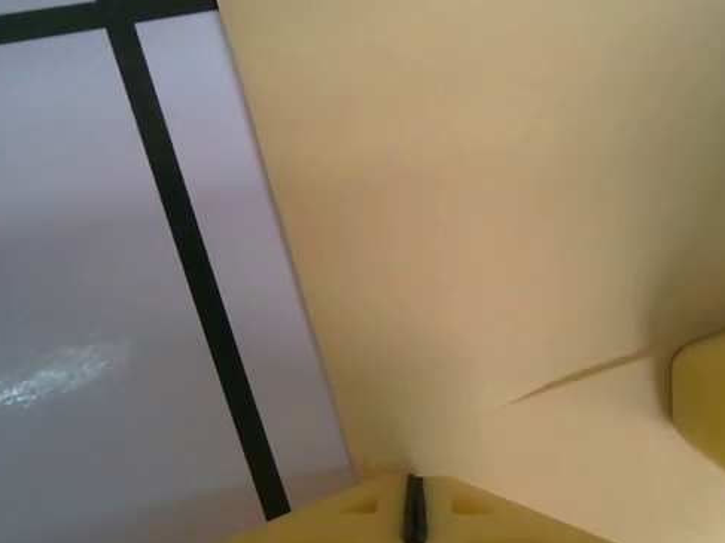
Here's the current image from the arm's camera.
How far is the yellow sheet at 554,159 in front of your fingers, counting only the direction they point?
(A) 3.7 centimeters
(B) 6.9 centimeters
A

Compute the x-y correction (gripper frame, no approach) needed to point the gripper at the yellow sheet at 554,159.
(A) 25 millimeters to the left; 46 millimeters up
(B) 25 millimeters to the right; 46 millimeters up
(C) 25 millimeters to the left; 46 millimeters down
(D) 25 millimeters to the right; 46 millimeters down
B

